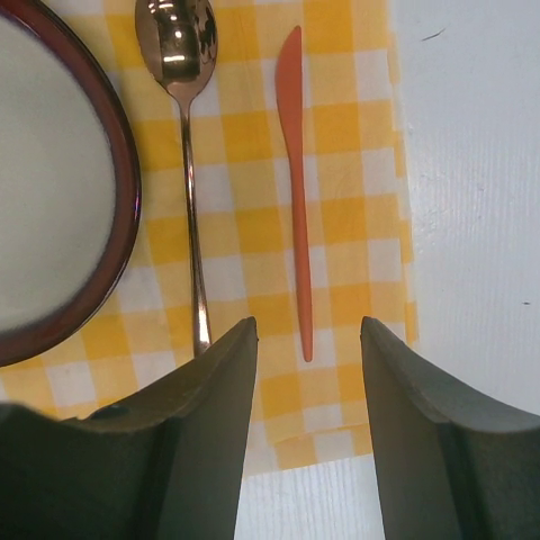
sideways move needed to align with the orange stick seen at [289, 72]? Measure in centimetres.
It's 1.0 cm to the left.
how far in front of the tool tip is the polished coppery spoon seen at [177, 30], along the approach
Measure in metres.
0.135 m from the fingertips.
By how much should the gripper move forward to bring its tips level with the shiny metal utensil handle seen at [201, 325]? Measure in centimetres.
Around 6.0 cm forward.
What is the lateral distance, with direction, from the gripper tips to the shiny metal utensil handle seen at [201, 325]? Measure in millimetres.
Something like 63 mm to the left.
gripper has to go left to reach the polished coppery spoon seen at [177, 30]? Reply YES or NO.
YES
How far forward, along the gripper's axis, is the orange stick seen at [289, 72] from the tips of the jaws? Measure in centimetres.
14.8 cm along the approach axis.
